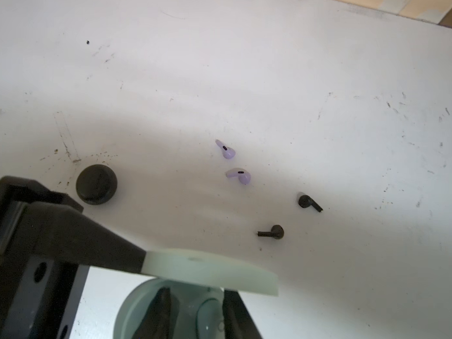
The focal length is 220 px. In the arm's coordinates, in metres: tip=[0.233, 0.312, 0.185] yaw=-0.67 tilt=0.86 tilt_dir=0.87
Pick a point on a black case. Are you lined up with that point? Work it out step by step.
Black case: pixel (96, 184)
Where the gripper would land, going straight down: (194, 298)
Gap right in the picture ≈ -0.115 m
Gap up in the picture ≈ 0.104 m
Picture right, in the arm's axes = (cos(yaw), sin(yaw)) = (cos(-0.67), sin(-0.67)) = (0.784, -0.621)
Picture up, in the arm's axes = (-sin(yaw), cos(yaw)) = (0.621, 0.784)
Move = gap right · picture right + gap up · picture up = -0.115 · (0.784, -0.621) + 0.104 · (0.621, 0.784) = (-0.026, 0.153) m
Target = tip + move = (0.233, 0.312) + (-0.026, 0.153) = (0.207, 0.465) m
Length of the move = √((-0.026)² + 0.153²) = 0.155 m
Lined up (within 0.02 m)? 0.155 ≥ 0.02, so no
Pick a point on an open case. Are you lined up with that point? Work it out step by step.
Open case: pixel (125, 326)
Where the gripper would land, going straight down: (194, 298)
Gap right in the picture ≈ -0.028 m
Gap up in the picture ≈ -0.008 m
Picture right, in the arm's axes = (cos(yaw), sin(yaw)) = (cos(-0.67), sin(-0.67)) = (0.784, -0.621)
Picture up, in the arm's axes = (-sin(yaw), cos(yaw)) = (0.621, 0.784)
Move = gap right · picture right + gap up · picture up = -0.028 · (0.784, -0.621) + (-0.008) · (0.621, 0.784) = (-0.027, 0.011) m
Target = tip + move = (0.233, 0.312) + (-0.027, 0.011) = (0.206, 0.323) m
Length of the move = √((-0.027)² + 0.011²) = 0.029 m
Lined up (within 0.02 m)? 0.029 ≥ 0.02, so no
